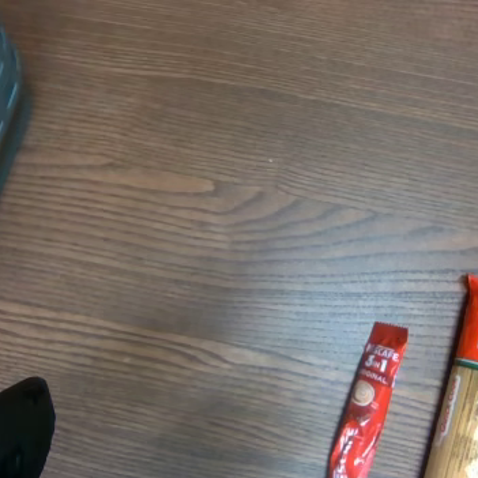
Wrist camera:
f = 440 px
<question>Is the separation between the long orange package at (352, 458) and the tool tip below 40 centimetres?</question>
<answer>Yes.</answer>
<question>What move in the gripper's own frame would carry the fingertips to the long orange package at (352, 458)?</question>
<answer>Right 5.0 centimetres / down 19.3 centimetres / forward 13.9 centimetres.</answer>
